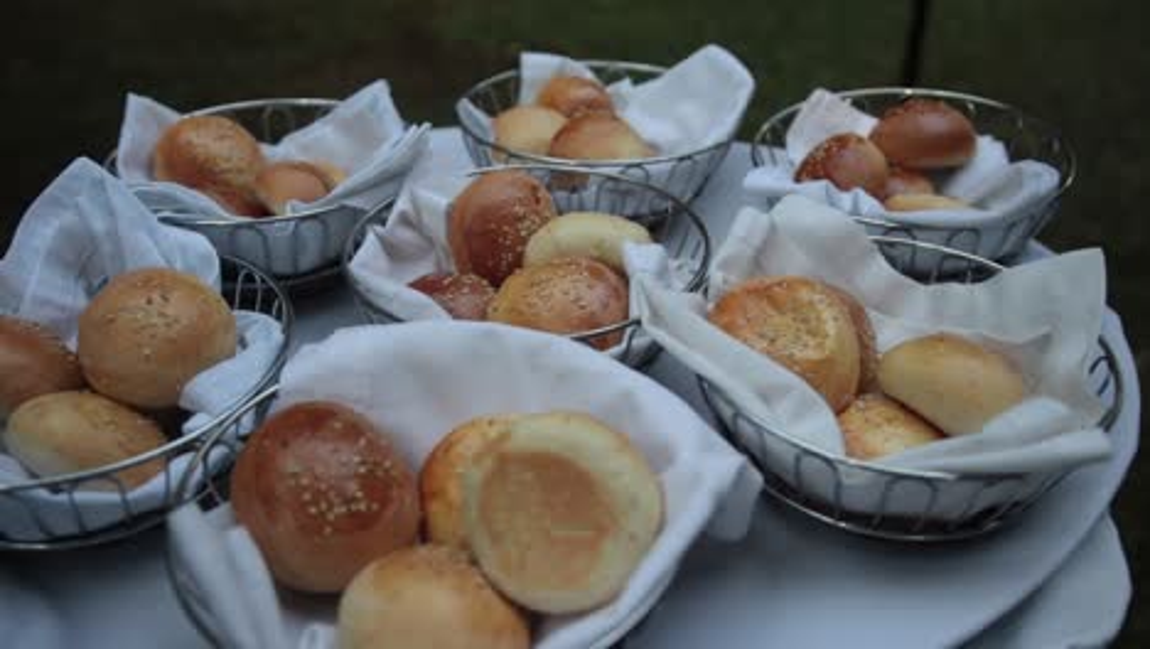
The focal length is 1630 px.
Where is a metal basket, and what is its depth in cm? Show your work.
Position in the image: (900, 487)
Edges: (767, 483), (1116, 414)
Size in the image = sqrt((1116 - 767)**2 + (483 - 414)**2) = 356 px
Physical size ~ 18.5 cm
Distance from the camera = focal length * physical size / size in the image = 1630 * 18.5 / 356 = 84.7 cm
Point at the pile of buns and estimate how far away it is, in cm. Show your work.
Position in the image: (868, 374)
Edges: (716, 303), (993, 416)
Size in the image = sqrt((993 - 716)**2 + (416 - 303)**2) = 299 px
Physical size ~ 16.6 cm
Distance from the camera = focal length * physical size / size in the image = 1630 * 16.6 / 299 = 90.5 cm
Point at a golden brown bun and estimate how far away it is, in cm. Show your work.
Position in the image: (561, 512)
Edges: (554, 610), (568, 414)
Size in the image = sqrt((568 - 554)**2 + (610 - 414)**2) = 196 px
Physical size ~ 9.6 cm
Distance from the camera = focal length * physical size / size in the image = 1630 * 9.6 / 196 = 79.8 cm
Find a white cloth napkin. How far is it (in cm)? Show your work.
Position in the image: (907, 310)
Edges: (637, 281), (1084, 374)
Size in the image = sqrt((1084 - 637)**2 + (374 - 281)**2) = 457 px
Physical size ~ 25.9 cm
Distance from the camera = focal length * physical size / size in the image = 1630 * 25.9 / 457 = 92.4 cm
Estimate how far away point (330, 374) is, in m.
0.86
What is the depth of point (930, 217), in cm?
108.3
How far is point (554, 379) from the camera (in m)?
0.87
